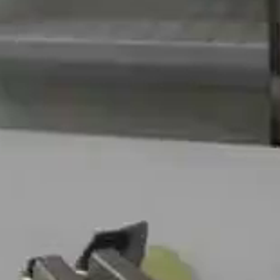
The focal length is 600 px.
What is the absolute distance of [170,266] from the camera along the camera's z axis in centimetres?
33.7

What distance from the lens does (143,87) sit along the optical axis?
1395 millimetres

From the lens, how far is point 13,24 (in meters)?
1.162

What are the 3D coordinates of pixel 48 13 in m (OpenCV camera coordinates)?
(-0.174, -0.248, 1.216)

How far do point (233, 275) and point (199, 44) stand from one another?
66.7 cm

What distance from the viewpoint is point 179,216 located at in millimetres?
384

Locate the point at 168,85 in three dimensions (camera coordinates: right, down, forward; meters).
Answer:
(0.069, -0.123, 1.370)

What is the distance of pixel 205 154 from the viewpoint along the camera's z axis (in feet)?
1.487

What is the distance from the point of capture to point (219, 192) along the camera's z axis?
1.320 ft

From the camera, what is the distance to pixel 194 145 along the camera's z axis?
0.467m

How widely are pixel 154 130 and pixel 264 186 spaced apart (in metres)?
1.029

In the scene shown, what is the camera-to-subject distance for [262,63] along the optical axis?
0.904 meters

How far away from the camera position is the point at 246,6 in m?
1.136

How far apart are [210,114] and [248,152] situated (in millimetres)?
910

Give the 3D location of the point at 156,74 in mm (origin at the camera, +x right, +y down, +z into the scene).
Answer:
(41, -147, 1367)
